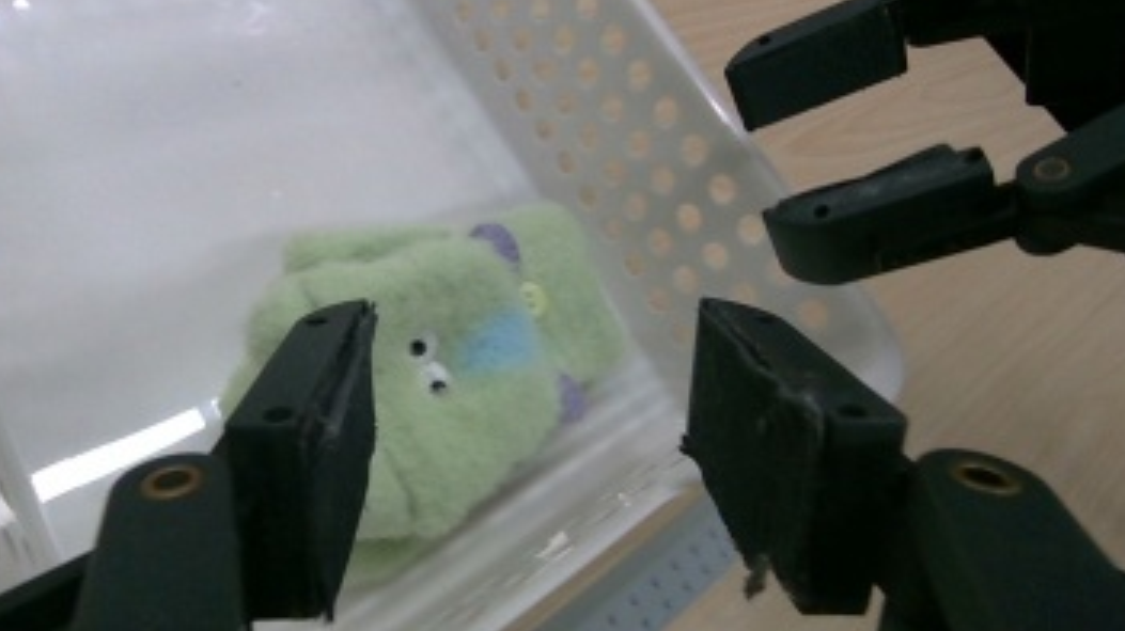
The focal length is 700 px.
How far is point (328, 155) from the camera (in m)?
0.247
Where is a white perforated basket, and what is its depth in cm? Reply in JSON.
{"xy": [120, 97], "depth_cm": 22.5}
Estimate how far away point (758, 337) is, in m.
0.088
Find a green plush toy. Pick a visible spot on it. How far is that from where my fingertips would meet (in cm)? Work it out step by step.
Where the fingertips would meet: at (540, 347), depth: about 11.4 cm
Green plush toy: at (498, 344), depth: about 18.2 cm
Ahead = object depth - fingertip depth = 18.2 - 11.4 = 6.8 cm
Right of the fingertips: about -0.5 cm
Down from the fingertips: about 0.4 cm
Distance = sqrt(ahead^2 + right^2 + down^2) = sqrt(6.8^2 + (-0.5)^2 + 0.4^2) = 6.8 cm
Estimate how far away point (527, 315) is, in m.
0.191
